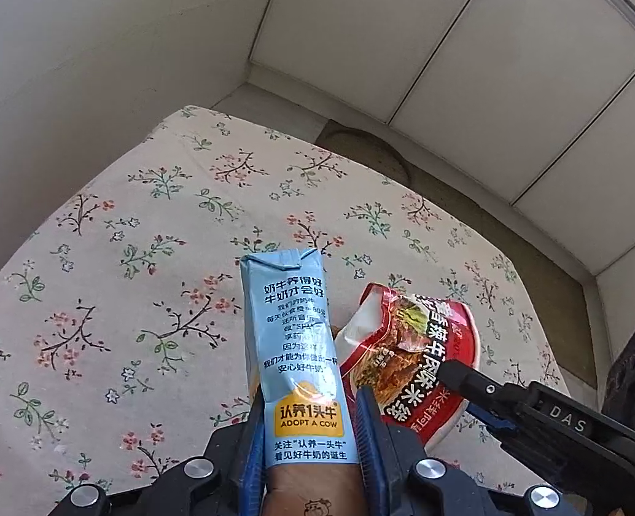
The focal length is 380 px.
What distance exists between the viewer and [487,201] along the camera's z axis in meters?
0.991

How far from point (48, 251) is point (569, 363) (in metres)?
1.078

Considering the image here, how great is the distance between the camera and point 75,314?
224 millimetres

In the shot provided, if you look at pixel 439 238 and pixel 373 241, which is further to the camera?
pixel 439 238

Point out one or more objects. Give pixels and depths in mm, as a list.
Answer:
- red cup (404,359): 235 mm

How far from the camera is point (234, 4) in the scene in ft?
2.066

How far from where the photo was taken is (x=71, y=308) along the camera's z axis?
0.224 m

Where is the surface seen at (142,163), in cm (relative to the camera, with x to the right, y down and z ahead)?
(-16.0, -9.1, 31.8)

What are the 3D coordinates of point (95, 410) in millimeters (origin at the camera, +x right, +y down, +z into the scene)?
(-140, 91, 194)

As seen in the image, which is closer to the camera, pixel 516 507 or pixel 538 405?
pixel 516 507

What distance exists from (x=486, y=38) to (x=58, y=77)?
31.23 inches

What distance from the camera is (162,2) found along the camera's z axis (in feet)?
1.399

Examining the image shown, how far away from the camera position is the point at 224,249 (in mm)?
295

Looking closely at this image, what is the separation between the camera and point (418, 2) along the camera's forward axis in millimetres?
668

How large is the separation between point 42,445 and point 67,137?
0.397m

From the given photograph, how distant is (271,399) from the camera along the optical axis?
10.3 cm

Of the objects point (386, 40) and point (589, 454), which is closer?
point (589, 454)

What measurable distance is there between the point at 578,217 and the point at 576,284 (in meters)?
0.278
